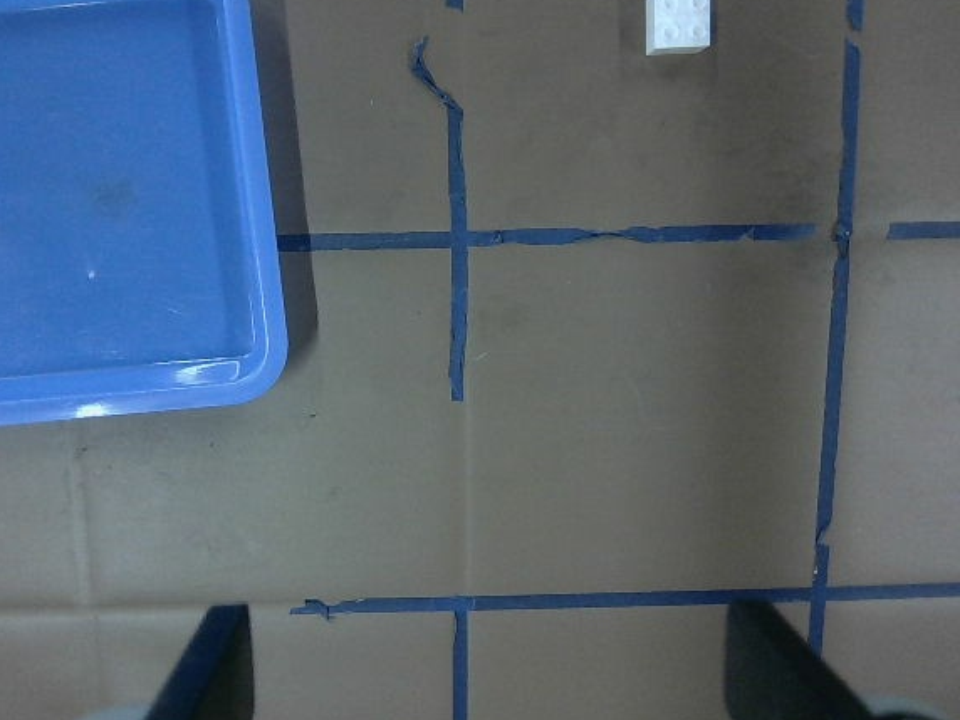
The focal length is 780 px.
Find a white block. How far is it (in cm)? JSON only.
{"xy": [678, 14], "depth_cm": 43.8}
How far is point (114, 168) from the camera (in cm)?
46.7
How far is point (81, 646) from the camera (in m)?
0.52
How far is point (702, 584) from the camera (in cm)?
51.3
